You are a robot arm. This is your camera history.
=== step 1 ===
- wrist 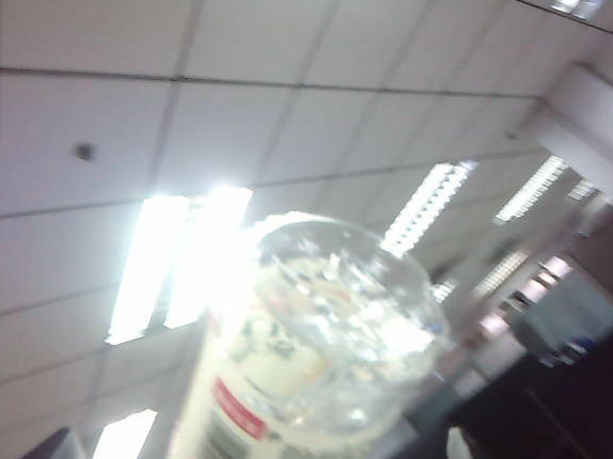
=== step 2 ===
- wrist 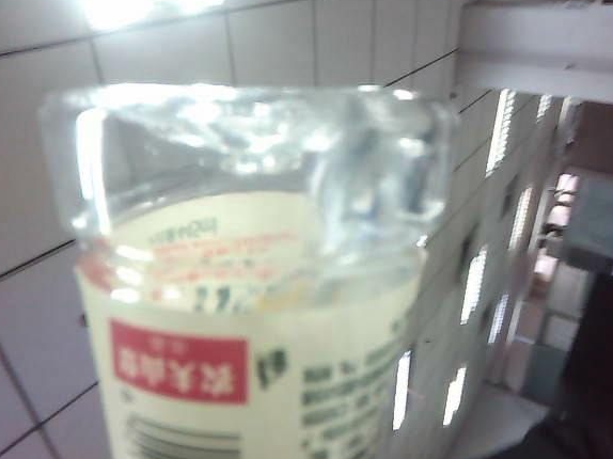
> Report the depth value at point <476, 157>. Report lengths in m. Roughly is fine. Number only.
4.6
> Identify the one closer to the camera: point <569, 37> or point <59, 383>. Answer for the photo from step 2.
point <59, 383>
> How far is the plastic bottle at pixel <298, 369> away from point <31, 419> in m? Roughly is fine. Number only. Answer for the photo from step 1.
3.3
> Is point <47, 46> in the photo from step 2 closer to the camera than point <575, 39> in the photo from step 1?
yes
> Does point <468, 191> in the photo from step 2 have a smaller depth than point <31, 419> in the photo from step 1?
no
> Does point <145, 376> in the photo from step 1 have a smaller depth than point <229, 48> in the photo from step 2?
no
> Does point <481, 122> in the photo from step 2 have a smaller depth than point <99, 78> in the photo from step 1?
no
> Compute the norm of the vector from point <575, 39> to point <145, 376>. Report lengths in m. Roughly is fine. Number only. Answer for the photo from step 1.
3.6
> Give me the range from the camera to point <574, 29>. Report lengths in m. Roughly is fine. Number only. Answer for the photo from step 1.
3.1
